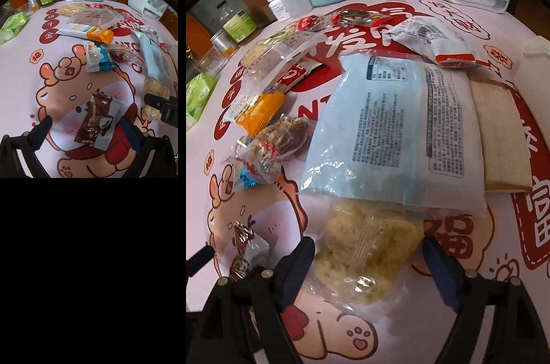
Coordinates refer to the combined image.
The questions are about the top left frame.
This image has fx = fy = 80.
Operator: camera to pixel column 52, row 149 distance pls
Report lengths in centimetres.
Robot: 10.3
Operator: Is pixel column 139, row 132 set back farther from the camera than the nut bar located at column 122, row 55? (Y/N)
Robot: N.
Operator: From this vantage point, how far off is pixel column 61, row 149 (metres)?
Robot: 0.105
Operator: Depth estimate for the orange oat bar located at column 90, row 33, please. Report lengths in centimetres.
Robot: 13.1
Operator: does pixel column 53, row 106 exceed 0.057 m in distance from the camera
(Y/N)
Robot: Y.
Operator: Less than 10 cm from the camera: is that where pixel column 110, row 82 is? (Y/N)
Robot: N.
